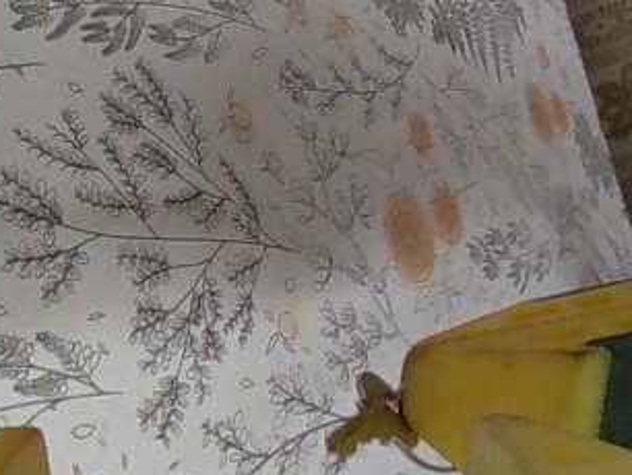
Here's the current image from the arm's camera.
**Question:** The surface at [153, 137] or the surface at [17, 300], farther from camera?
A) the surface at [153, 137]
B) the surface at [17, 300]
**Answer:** A)

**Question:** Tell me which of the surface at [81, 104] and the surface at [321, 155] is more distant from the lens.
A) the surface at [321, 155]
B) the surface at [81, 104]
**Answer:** A)

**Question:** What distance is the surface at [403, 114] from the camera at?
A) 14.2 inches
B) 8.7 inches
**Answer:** A)

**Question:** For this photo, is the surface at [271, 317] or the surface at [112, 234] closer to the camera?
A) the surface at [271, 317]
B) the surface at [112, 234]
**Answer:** B)

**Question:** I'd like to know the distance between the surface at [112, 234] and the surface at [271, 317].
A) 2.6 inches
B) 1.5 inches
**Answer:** A)

